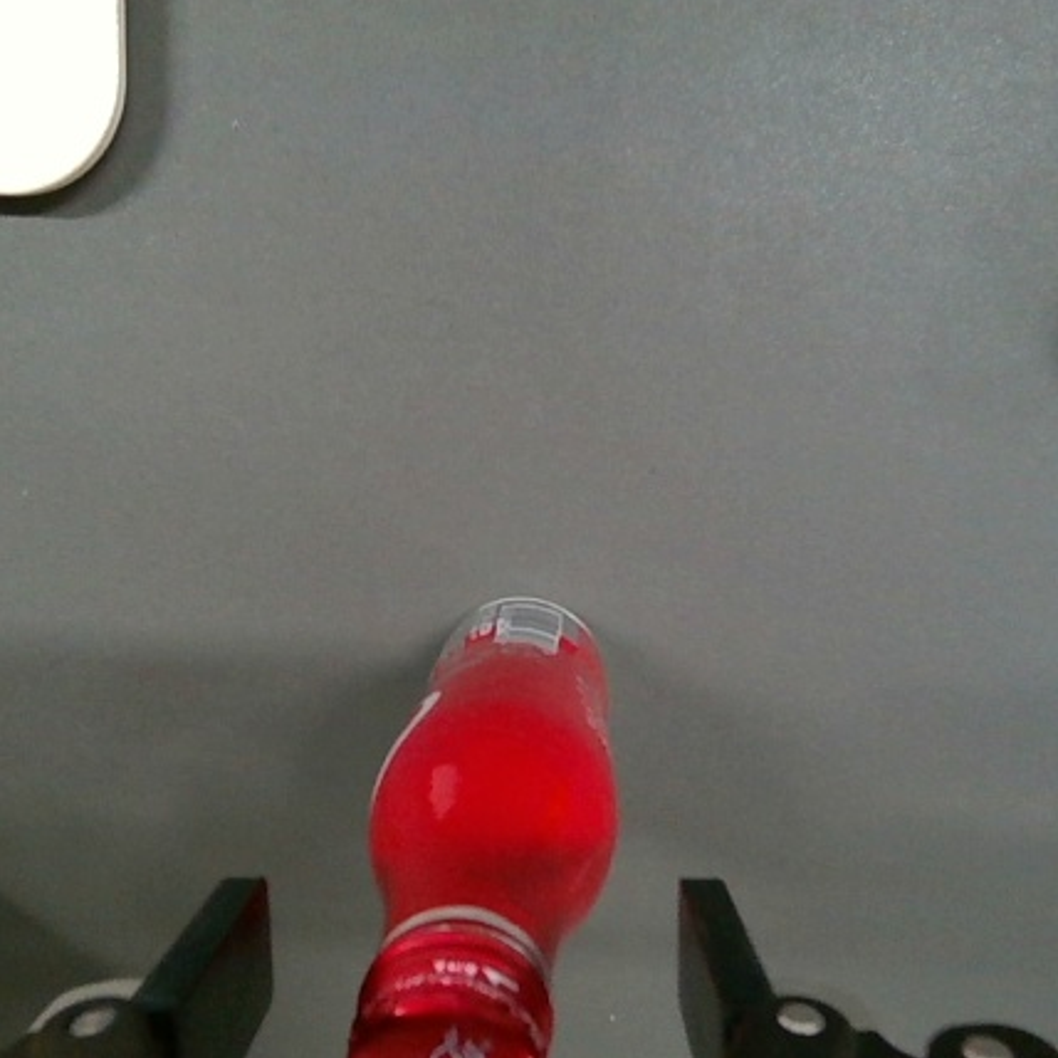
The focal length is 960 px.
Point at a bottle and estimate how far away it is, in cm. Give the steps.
Location: (495, 809)
Edges: (371, 849), (587, 910)
Size in pixels = √((587 - 371)² + (910 - 849)²) = 224 px
Real size ≈ 4.3 cm
Distance = focal length × real size / size in pixels = 960 × 4.3 / 224 = 18.4 cm
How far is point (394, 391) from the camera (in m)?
0.285
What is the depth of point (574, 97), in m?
0.268
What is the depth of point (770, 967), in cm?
32.0
